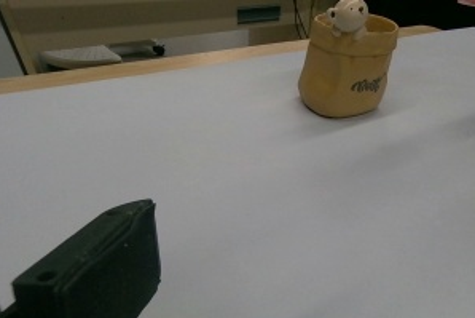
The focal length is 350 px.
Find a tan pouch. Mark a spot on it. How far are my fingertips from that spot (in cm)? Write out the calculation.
Where the fingertips would meet: at (312, 214), depth ≈ 11.4 cm
Tan pouch: at (345, 74), depth ≈ 29.9 cm
Ahead = object depth - fingertip depth = 29.9 - 11.4 = 18.5 cm
Right of the fingertips ≈ 4.5 cm
Down from the fingertips ≈ -10.9 cm
Straight-line distance = √(ahead² + right² + down²) = √(18.5² + 4.5² + (-10.9)²) = 21.9 cm
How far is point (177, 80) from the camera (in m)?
0.370
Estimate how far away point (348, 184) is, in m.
0.255
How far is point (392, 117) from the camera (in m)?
0.341
